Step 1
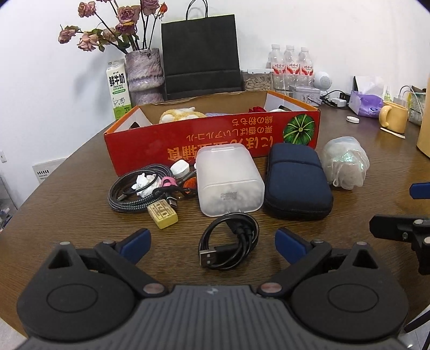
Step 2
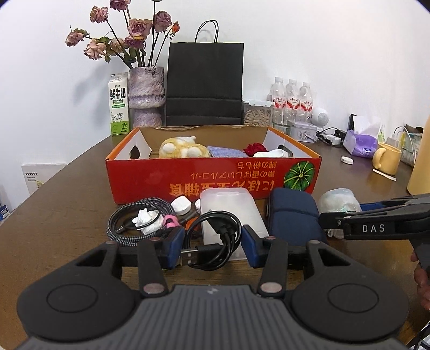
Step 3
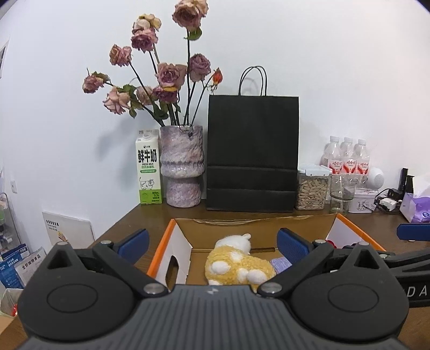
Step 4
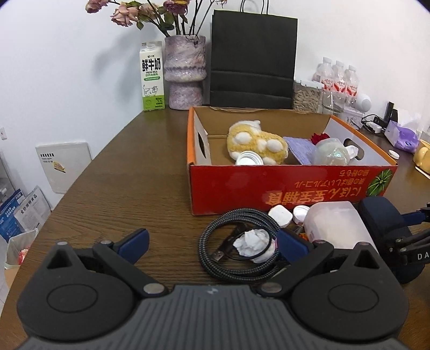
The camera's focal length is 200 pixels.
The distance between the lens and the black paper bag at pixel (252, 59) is fifty-one centimetres.
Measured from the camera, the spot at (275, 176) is twenty-one centimetres away.
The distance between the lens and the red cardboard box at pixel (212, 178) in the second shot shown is twenty-eight centimetres.
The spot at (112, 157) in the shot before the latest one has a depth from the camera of seventy-one centimetres.
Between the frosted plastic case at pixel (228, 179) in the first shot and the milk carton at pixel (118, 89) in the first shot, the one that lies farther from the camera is the milk carton.
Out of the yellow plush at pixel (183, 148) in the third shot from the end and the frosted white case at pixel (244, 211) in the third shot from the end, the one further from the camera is the yellow plush.
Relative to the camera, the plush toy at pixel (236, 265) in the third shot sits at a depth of twenty-five centimetres.
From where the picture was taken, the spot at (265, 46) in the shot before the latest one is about fifty-five centimetres away.
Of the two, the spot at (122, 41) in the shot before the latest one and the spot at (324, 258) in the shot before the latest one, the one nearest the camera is the spot at (324, 258) in the shot before the latest one.
